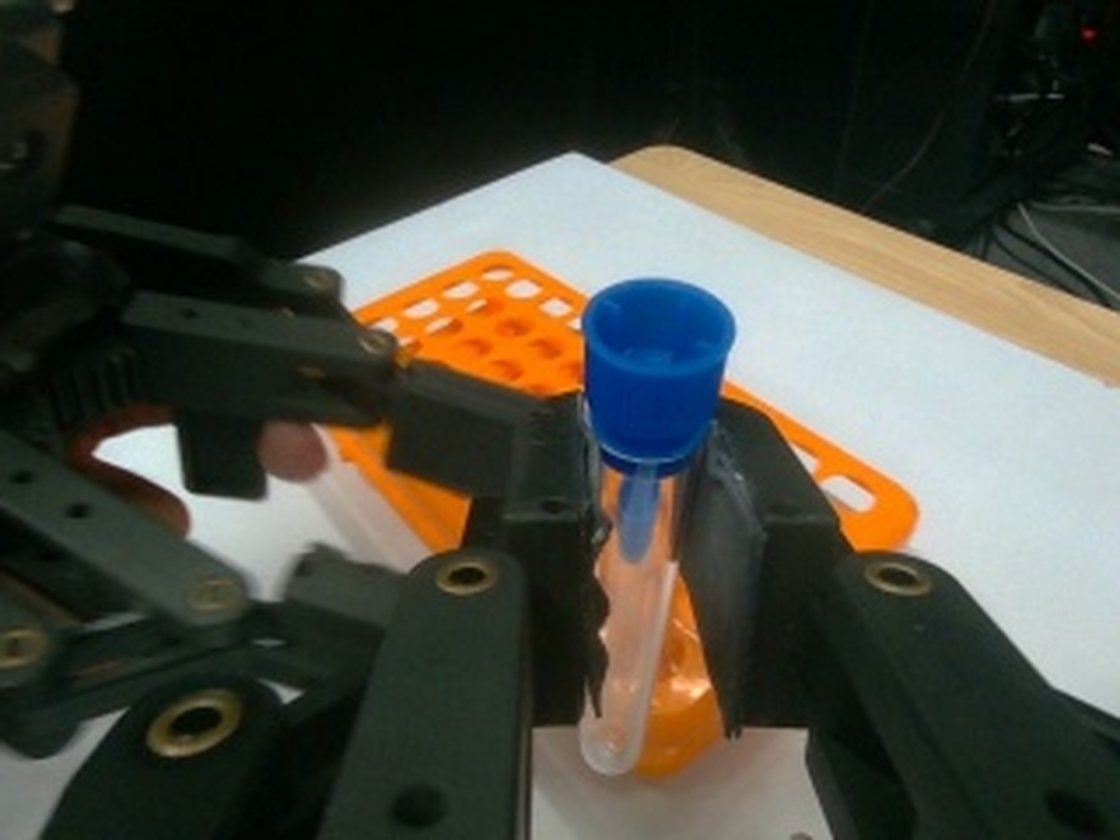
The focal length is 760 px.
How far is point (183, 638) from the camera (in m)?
0.09
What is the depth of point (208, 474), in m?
0.18
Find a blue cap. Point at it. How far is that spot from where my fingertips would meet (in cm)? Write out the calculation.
Where the fingertips would meet: pixel (622, 463), depth ≈ 11.2 cm
Blue cap: pixel (659, 376), depth ≈ 6.8 cm
Forward = object depth - fingertip depth = 6.8 - 11.2 = -4.4 cm
Right of the fingertips ≈ 0.0 cm
Down from the fingertips ≈ -1.0 cm
Straight-line distance = √(forward² + right² + down²) = √((-4.4)² + 0.0² + (-1.0)²) = 4.5 cm
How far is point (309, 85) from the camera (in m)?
1.01
